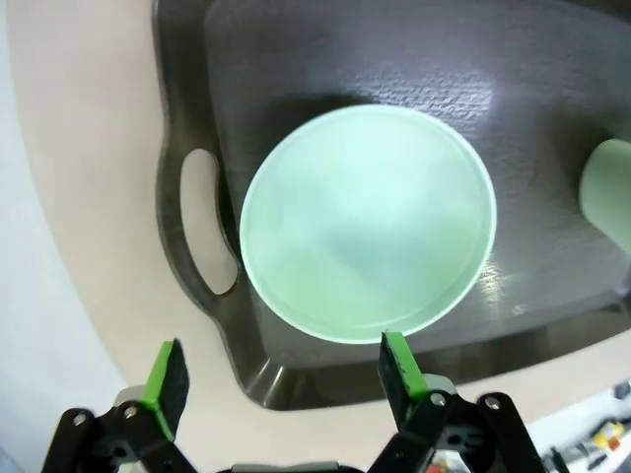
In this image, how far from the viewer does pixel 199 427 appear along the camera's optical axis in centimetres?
29.8

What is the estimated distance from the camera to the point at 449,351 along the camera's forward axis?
10.00 inches

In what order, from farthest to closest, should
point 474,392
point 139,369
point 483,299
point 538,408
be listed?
point 538,408
point 474,392
point 139,369
point 483,299

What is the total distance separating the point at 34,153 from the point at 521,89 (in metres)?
0.309

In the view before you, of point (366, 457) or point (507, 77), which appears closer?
point (507, 77)

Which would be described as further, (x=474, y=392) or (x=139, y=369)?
(x=474, y=392)

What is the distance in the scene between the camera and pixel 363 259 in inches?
7.31

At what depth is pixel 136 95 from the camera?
0.173 meters

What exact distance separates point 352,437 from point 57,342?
0.942ft

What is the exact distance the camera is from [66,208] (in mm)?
200

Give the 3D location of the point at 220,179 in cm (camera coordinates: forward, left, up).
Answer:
(19.2, 4.8, 3.6)

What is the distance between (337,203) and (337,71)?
6.9 centimetres

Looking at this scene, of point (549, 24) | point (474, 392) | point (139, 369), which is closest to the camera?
point (549, 24)

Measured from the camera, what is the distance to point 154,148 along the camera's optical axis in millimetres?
187

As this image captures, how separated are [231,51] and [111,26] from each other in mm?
75

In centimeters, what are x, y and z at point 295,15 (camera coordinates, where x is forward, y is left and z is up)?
(15.6, 0.6, 11.6)

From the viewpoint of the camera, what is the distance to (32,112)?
17.0 centimetres

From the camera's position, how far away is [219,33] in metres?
0.159

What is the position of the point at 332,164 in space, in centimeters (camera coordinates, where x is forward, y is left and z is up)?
(16.3, -1.1, 3.7)

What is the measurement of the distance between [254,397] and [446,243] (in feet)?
0.573

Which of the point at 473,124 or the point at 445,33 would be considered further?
the point at 473,124

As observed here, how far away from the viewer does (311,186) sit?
0.550ft

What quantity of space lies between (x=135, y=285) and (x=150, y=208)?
6.0 cm
